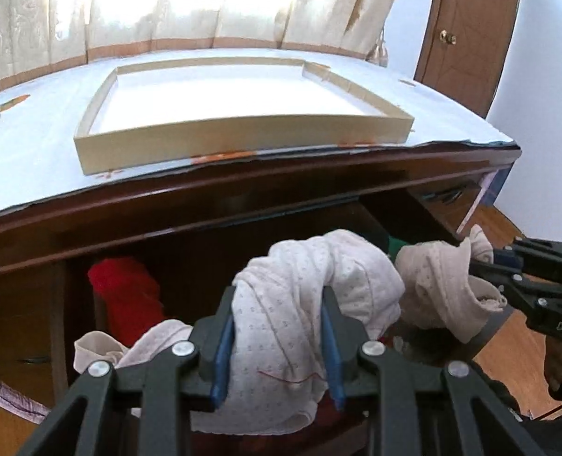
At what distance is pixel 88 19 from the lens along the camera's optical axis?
41.8 centimetres

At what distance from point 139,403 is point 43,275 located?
21.2cm

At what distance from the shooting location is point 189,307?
280mm

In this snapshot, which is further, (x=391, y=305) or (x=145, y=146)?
(x=145, y=146)

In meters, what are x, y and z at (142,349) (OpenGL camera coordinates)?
(-0.054, -0.048, -0.095)

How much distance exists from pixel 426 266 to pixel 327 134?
0.459 ft

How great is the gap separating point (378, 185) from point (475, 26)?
57.03 inches

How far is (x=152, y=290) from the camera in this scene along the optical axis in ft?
0.864

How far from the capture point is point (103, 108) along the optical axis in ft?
0.830

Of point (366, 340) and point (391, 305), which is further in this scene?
point (391, 305)

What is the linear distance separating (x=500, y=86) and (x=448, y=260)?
2.076 metres

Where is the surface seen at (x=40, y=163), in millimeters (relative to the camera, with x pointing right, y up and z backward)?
(-212, 55, -179)

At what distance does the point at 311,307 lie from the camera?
106mm

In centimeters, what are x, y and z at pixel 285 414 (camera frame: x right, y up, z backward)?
(0.2, -7.0, -9.0)

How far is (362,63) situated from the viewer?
741 millimetres

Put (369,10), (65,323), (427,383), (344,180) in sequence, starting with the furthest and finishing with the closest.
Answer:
(369,10)
(344,180)
(65,323)
(427,383)

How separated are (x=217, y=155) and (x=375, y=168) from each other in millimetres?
164

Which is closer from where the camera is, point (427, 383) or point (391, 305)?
point (427, 383)

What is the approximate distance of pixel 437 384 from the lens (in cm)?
6.4

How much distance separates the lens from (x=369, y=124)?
0.254 m

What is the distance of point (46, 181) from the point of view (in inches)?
6.44

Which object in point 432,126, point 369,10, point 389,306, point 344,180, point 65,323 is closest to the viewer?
point 389,306

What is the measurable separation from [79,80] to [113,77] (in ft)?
0.584
